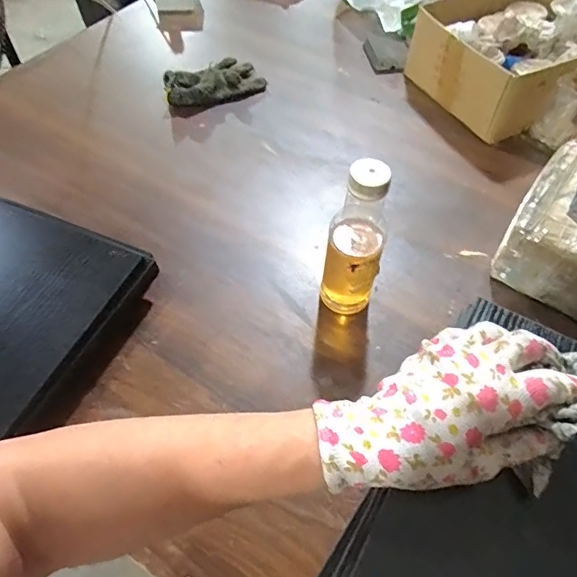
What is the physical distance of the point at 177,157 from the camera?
73.6 cm

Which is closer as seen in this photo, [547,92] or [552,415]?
[552,415]

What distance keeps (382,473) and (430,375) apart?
0.07 meters

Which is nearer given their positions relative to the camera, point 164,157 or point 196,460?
point 196,460

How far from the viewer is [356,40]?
91.0 centimetres

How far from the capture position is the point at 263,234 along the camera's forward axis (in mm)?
663

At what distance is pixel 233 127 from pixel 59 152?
280 mm

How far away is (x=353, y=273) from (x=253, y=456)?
27.9 centimetres

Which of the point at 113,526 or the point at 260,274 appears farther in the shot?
the point at 260,274

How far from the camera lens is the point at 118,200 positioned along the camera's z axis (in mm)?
720

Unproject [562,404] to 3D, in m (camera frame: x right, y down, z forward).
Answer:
(0.161, 0.068, 0.273)

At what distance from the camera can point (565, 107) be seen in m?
0.71

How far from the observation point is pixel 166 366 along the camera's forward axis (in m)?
0.54

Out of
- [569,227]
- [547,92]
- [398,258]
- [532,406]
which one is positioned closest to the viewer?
[532,406]

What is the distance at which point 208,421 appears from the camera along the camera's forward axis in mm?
294

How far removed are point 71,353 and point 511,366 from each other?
0.42 metres

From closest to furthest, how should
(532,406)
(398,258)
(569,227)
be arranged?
(532,406) → (569,227) → (398,258)

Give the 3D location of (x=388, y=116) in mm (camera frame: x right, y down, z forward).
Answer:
(175, -301, 811)

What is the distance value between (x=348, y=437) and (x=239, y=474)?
68 millimetres

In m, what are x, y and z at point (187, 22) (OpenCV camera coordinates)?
(-0.197, -0.514, 0.900)

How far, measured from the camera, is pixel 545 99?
0.73m

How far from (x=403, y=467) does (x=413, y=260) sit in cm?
41.6

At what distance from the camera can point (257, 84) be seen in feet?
2.69
